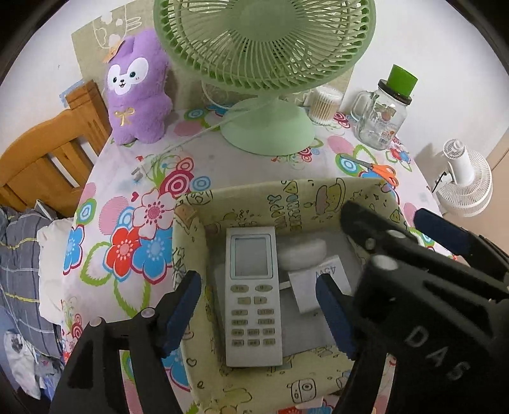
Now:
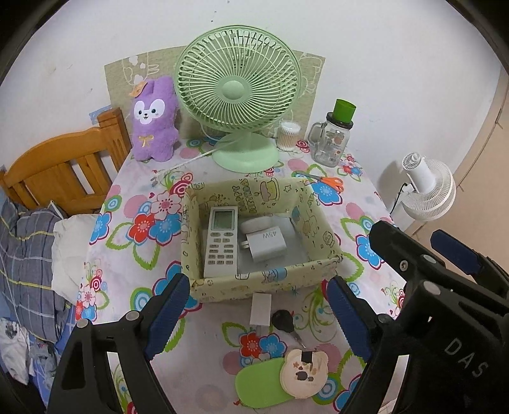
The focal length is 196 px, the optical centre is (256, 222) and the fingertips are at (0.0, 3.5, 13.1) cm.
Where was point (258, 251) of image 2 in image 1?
[309, 303]
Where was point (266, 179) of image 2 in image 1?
[328, 181]
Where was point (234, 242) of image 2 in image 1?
[276, 303]
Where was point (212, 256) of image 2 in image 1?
[237, 332]
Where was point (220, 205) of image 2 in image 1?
[244, 226]
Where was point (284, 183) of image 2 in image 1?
[353, 188]
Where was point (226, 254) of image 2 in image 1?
[262, 328]
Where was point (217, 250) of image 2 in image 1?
[245, 321]
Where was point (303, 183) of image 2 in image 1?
[379, 188]
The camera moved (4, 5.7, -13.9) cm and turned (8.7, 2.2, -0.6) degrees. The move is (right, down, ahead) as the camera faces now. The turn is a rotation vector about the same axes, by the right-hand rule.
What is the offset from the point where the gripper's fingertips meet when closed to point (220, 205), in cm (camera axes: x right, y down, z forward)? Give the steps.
In image 1: (244, 226)
Lens distortion: small
Corrected for the turn = (244, 226) rotated by (-8.7, -2.2, 0.6) degrees = (236, 256)
Parallax in y = 256 - 205 = 51 px
Pixels from centre = 256 - 222 = 34 px
Depth = (focal length · move down - pixels from centre · move ahead) / parallax = (196 · 5.7 - 34 · (-13.9)) / 51 = (1117.2 - (-472.6)) / 51 = 1589.8 / 51 = 31.2 cm
Right of the camera = (x - centre x) · depth / focal length = (220 - 256) · 31.2 / 196 = -5.7 cm
Down from the camera = (y - centre y) · depth / focal length = (205 - 222) · 31.2 / 196 = -2.7 cm
Offset = (right, down, depth) - fingertips = (-5.7, -2.7, 31.2) - (0.0, 3.5, 13.1) = (-5.7, -6.2, 18.1) cm
Would closing now pinch that exact spot? no
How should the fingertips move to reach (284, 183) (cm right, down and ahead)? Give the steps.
In image 1: (353, 188)
Lens distortion: too large to triangulate
Depth by eye ≈ 30.9 cm
Right of the camera ≈ 4.4 cm
Down from the camera ≈ -6.3 cm
Offset = (right, down, depth) - fingertips = (4.4, -6.3, 30.9) - (0.0, 3.5, 13.1) = (4.4, -9.8, 17.8) cm
Would closing now pinch that exact spot? no
